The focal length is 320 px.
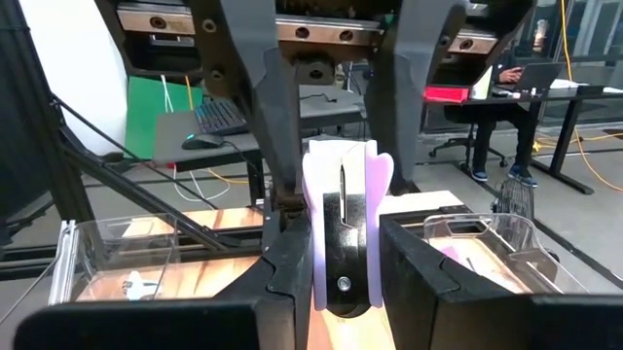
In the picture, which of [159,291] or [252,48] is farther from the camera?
[159,291]

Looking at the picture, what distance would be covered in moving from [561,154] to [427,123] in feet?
4.392

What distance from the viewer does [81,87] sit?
9.111 ft

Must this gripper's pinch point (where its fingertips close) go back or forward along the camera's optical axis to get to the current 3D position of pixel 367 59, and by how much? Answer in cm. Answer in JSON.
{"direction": "forward", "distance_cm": 4.9}

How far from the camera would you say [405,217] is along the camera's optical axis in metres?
0.679

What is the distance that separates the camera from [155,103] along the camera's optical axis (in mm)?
3157

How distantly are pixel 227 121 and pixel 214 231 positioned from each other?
591 millimetres

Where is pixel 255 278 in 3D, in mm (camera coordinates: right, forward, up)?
(-13, 65, -21)

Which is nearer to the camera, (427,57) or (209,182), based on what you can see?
(427,57)

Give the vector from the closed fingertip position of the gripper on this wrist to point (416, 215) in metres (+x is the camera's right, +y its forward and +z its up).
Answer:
(0.204, 0.579, -0.070)

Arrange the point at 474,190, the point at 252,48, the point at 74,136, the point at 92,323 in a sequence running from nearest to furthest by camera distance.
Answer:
the point at 92,323, the point at 252,48, the point at 74,136, the point at 474,190

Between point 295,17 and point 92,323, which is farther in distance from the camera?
point 295,17

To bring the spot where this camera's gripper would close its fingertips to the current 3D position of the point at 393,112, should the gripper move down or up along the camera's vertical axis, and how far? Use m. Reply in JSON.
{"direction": "up", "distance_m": 0.042}

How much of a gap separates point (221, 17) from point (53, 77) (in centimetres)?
335.2

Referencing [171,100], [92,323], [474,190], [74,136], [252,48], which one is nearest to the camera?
[92,323]

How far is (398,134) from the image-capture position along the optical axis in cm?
11.2

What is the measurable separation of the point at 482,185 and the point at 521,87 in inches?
32.52

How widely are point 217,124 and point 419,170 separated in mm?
2286

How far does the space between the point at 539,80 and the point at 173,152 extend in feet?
8.408

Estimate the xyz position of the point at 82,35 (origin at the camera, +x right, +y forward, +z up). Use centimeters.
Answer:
(-205.6, 273.1, 121.9)

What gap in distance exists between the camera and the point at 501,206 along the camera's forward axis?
4.835 feet

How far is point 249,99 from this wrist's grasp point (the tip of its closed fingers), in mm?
57

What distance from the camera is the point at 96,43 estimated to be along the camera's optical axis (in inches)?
112.38

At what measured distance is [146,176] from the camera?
9.624 ft

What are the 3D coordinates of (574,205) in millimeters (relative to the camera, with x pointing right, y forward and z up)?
(1975, 2403, -236)

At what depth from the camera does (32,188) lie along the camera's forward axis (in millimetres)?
2455

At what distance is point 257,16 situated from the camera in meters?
0.113
